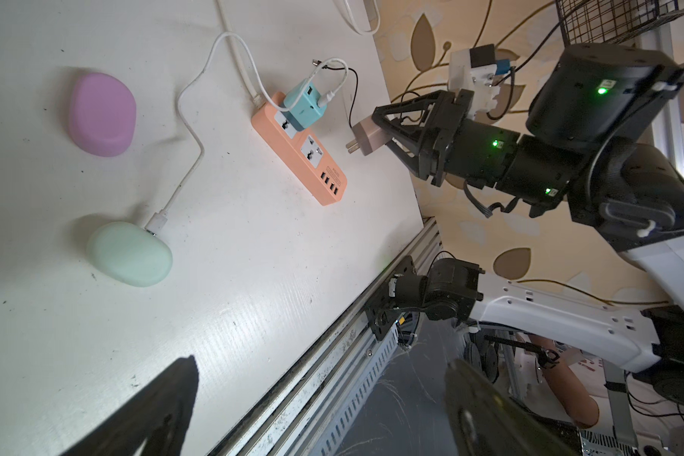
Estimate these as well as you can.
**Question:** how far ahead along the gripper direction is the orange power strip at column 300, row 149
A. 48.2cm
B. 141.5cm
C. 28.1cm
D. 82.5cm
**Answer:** C

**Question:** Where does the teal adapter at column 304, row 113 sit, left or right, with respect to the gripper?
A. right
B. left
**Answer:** B

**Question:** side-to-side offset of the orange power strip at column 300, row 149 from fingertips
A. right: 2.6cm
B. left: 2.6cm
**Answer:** B

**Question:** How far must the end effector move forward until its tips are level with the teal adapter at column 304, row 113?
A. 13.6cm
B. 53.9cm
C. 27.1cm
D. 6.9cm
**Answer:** C

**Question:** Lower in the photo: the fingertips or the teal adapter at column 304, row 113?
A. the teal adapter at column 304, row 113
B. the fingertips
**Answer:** B

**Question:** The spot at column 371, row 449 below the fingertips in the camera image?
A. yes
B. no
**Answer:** A

